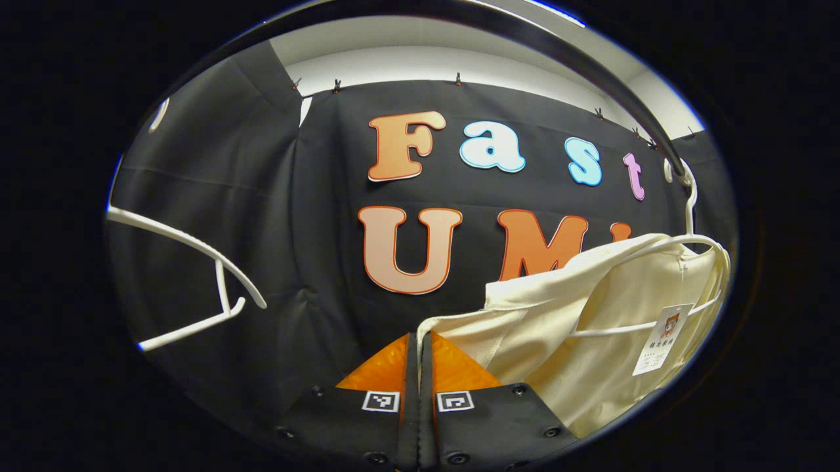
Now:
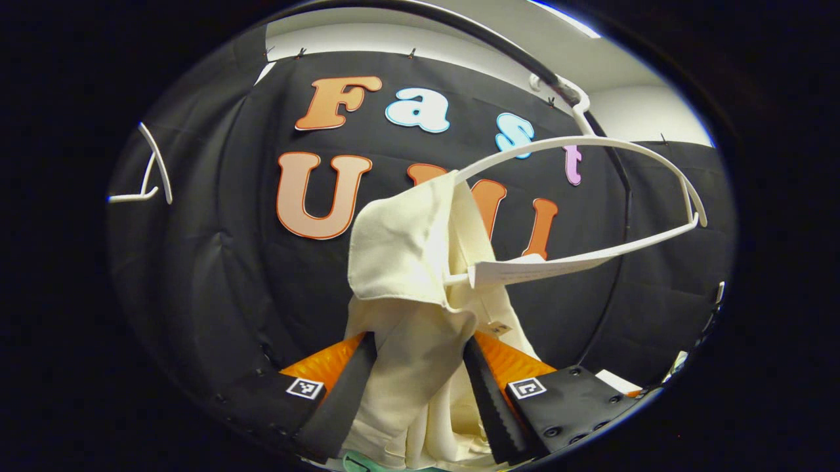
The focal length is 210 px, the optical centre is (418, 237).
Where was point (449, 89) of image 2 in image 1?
[511, 118]
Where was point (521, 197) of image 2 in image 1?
[600, 226]
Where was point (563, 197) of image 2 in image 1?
[633, 216]
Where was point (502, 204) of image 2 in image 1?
[585, 237]
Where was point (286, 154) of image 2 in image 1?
[366, 208]
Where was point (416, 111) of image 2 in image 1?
[490, 150]
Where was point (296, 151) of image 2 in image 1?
[377, 206]
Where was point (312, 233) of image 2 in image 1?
[407, 289]
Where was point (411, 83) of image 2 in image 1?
[473, 116]
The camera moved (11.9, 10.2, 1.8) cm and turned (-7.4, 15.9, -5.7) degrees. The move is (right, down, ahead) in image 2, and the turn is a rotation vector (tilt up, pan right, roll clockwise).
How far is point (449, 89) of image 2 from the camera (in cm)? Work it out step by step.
Match in image 1: (511, 118)
Lens distortion: too large to triangulate
Depth: about 67.1 cm
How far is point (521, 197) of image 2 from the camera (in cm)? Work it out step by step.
Match in image 1: (600, 226)
Lens distortion: too large to triangulate
Depth: about 70.5 cm
